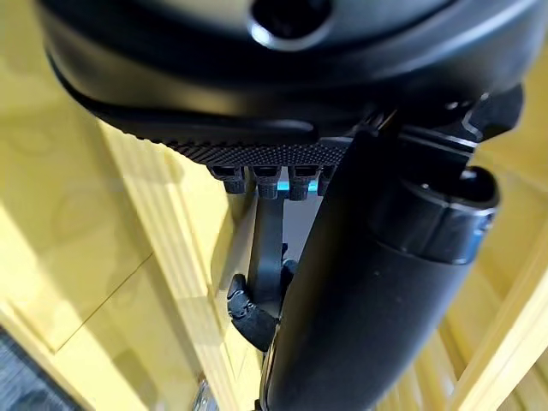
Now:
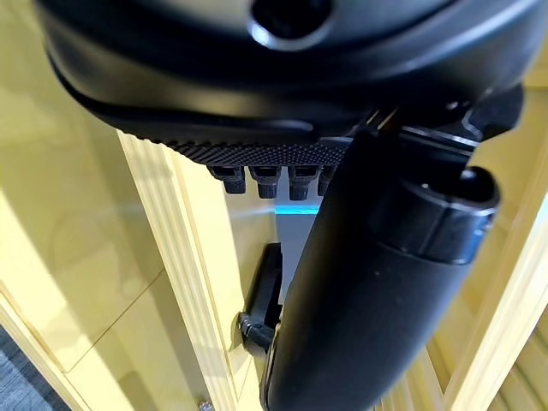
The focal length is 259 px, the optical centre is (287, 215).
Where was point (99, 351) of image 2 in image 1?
[91, 329]
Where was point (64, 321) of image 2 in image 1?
[51, 299]
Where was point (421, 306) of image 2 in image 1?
on the gripper
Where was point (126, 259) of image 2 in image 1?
[117, 234]
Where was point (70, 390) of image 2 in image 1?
[61, 369]
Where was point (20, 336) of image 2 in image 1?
[4, 315]
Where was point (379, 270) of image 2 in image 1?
on the gripper
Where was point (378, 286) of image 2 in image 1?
on the gripper
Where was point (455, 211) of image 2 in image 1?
on the gripper
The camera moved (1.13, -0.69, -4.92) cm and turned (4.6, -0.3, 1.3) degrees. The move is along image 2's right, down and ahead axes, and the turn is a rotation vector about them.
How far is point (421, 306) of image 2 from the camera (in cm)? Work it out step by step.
In image 1: it moves with the camera, so can't triangulate
Estimated depth ≈ 6.4 cm
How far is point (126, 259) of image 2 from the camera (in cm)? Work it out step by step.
In image 1: (117, 234)
Lens distortion: small
Without the rotation = (117, 234) rotated by (-4.6, 0.3, -1.3) degrees = (118, 259)
Shift in x = 118 - 126 = -8 px, too small to triangulate
Estimated depth ≈ 69.2 cm
